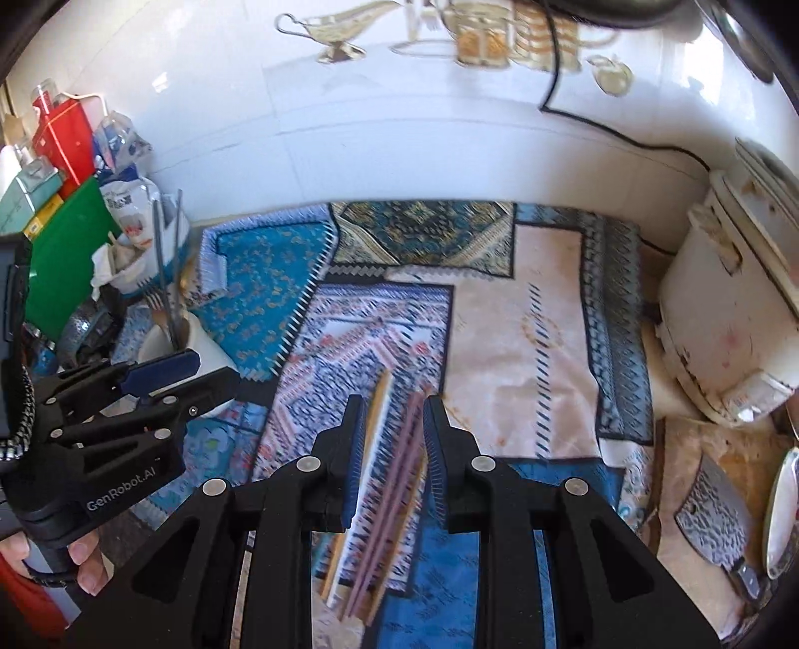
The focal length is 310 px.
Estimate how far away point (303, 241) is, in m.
0.446
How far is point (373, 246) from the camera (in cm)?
42.1
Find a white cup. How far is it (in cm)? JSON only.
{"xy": [156, 345], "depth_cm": 26.9}
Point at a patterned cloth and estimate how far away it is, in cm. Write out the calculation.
Location: (389, 233)
Endpoints: (421, 265), (423, 200)
Apparent size = sqrt((423 - 421)^2 + (265 - 200)^2) = 65 px
Real size: about 8.4 cm
Depth = focal length * real size / apparent size = 310 * 8.4 / 65 = 40.1 cm
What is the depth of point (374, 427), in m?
0.282
